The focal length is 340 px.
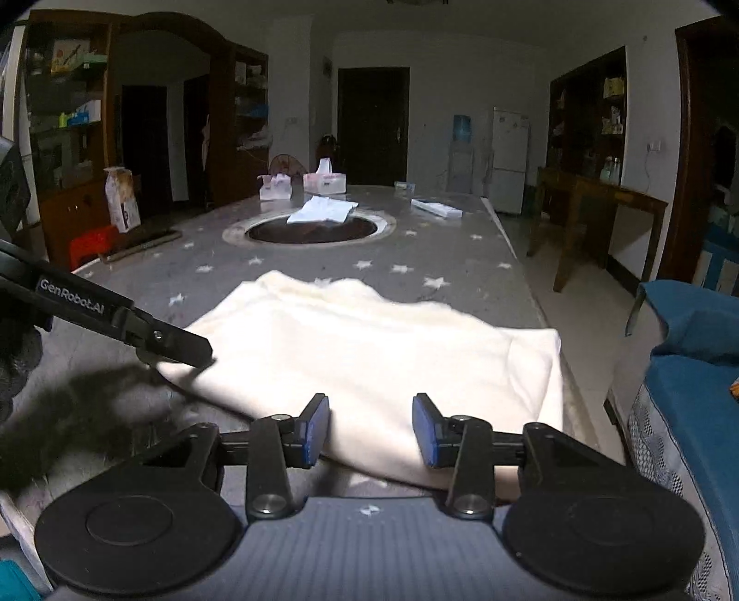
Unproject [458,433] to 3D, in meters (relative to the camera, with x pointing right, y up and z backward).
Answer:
(0.026, -0.033, -0.093)

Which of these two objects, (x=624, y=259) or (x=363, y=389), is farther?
(x=624, y=259)

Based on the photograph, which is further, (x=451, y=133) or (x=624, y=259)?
(x=451, y=133)

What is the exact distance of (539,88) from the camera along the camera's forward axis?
3570 mm

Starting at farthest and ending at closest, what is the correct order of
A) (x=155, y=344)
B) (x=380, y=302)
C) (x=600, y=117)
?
(x=600, y=117)
(x=380, y=302)
(x=155, y=344)

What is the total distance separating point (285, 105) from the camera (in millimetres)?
3693

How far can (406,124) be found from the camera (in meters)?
4.320

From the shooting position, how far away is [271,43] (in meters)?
3.239

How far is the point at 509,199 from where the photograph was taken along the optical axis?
4.117 metres

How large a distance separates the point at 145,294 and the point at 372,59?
16.895 ft

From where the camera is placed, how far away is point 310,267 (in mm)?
406

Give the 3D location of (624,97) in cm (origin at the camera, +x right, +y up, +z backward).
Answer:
(218.9, 190.2, -184.2)

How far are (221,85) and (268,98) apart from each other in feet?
2.713

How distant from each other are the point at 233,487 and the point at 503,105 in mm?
5174

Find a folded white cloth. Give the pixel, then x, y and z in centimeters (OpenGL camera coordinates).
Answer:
(324, 211), at (-9.4, 22.7, -68.9)

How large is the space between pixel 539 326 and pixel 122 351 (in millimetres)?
375

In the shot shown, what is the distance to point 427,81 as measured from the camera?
12.900ft

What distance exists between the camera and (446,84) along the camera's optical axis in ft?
12.804
